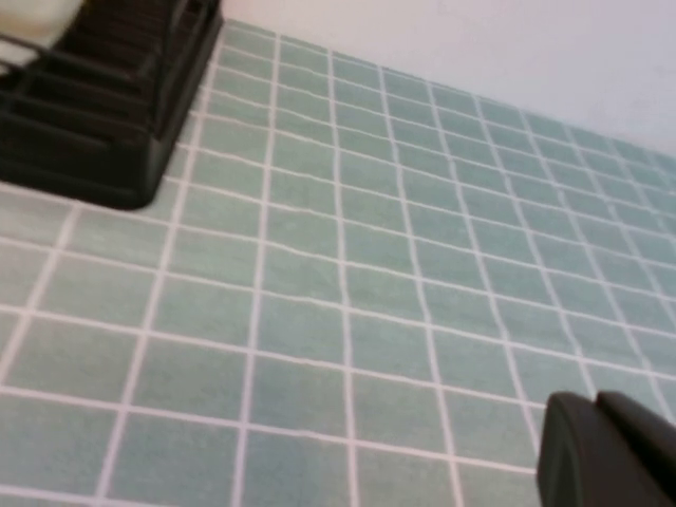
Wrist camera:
table position in the image: (349, 276)
measured distance the surface at (114, 126) to the surface at (604, 169) (cm): 41
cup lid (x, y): cup lid not found
